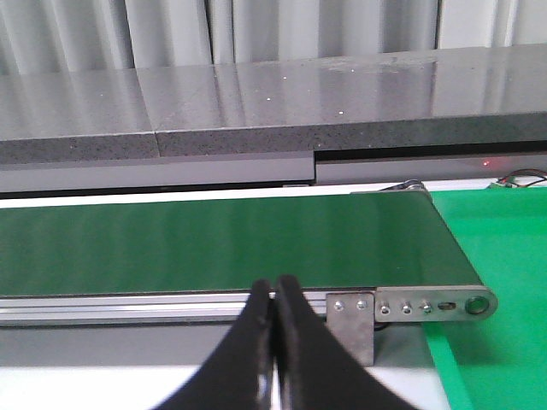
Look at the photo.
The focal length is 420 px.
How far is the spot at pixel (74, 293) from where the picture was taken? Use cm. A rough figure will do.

approximately 32 centimetres

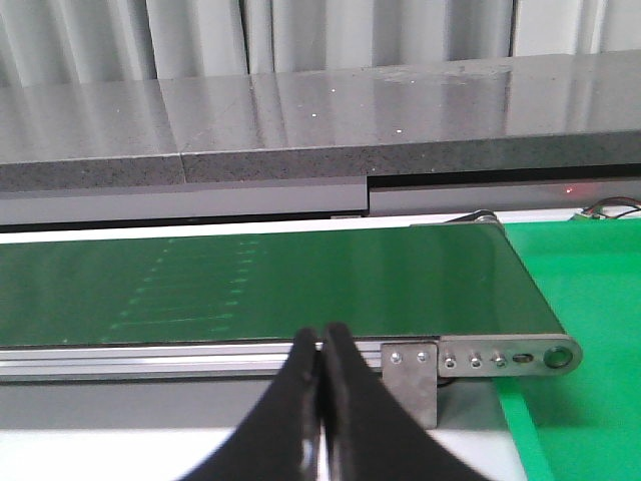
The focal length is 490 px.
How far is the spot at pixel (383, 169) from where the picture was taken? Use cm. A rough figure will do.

approximately 57 centimetres

